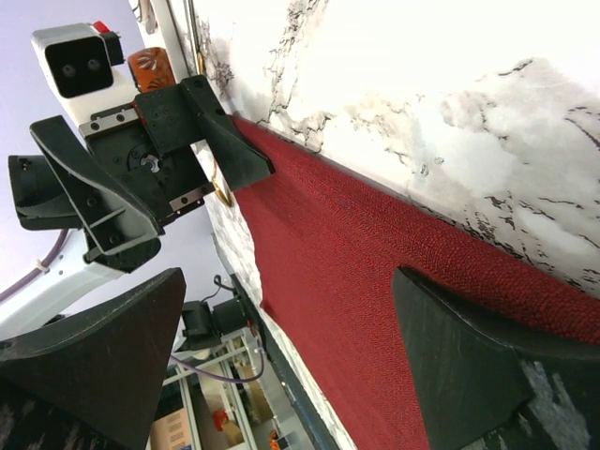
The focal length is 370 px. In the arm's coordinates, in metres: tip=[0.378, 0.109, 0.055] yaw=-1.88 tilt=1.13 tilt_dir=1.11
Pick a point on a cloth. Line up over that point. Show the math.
Cloth: at (332, 236)
Spot straight below the gripper: (367, 245)
Gap right in the image ≈ -0.032 m
Gap up in the image ≈ -0.023 m, ignoring height (the point only appears above the landing spot because of the viewpoint)
Image right, in the arm's axes = (cos(yaw), sin(yaw)) = (cos(-1.88), sin(-1.88)) = (-0.304, -0.953)
Image up, in the arm's axes = (-sin(yaw), cos(yaw)) = (0.953, -0.304)
Move = gap right × image right + gap up × image up = -0.032 × (-0.304, -0.953) + (-0.023) × (0.953, -0.304) = (-0.012, 0.037) m
New position = tip + move = (0.378, 0.109) + (-0.012, 0.037) = (0.366, 0.146) m
Length of the move = √((-0.012)² + 0.037²) = 0.039 m
Already lined up (within 0.02 m)? 0.039 ≥ 0.02, so no
